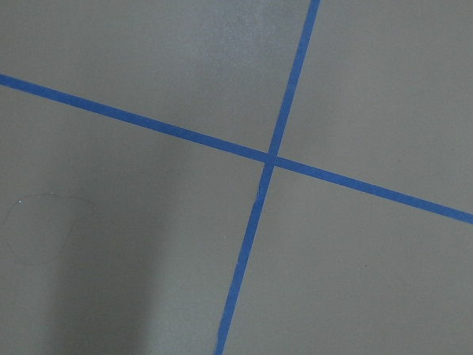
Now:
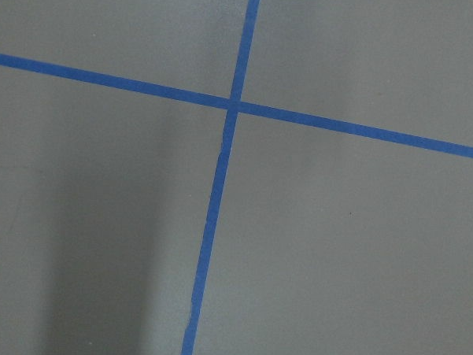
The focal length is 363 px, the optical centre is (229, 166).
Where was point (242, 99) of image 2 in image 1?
[278, 155]
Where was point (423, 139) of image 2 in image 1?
[433, 204]
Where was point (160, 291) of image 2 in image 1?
[189, 324]
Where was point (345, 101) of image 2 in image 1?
[368, 165]
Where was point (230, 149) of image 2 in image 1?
[264, 198]
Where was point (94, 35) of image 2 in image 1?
[153, 86]
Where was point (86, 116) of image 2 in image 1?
[138, 158]
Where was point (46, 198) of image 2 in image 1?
[94, 229]
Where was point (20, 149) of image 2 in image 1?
[75, 182]
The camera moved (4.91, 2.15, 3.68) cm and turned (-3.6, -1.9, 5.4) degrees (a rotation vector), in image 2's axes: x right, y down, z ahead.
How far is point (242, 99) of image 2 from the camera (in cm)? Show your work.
In image 1: (278, 155)
Lens distortion: small
With the camera's turn undone = (278, 155) rotated by (3.6, 1.9, -5.4) degrees = (288, 127)
Shift in x = 288 - 242 = 46 px
Pixels from centre = 288 - 229 = 59 px
Depth = (focal length × move right - pixels from centre × move ahead) / shift = (363 × 4.91 - 59 × 3.68) / 46 = (1782.33 - 217.12) / 46 = 1565.21 / 46 = 34.0 cm
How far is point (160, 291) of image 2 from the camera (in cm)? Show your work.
In image 1: (189, 324)
Lens distortion: small
With the camera's turn undone = (189, 324) rotated by (3.6, 1.9, -5.4) degrees = (216, 300)
Shift in x = 216 - 160 = 56 px
Pixels from centre = 216 - 229 = -13 px
Depth = (focal length × move right - pixels from centre × move ahead) / shift = (363 × 4.91 - (-13) × 3.68) / 56 = (1782.33 - (-47.84)) / 56 = 1830.17 / 56 = 32.7 cm
